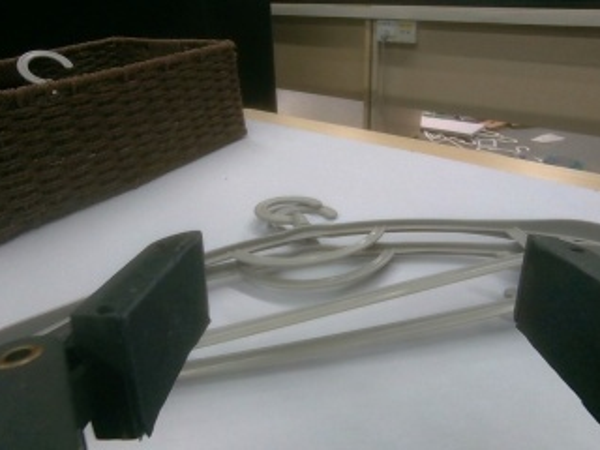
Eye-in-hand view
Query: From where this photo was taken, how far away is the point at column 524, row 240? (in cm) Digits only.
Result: 29.7
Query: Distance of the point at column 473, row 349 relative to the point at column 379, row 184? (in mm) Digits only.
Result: 223
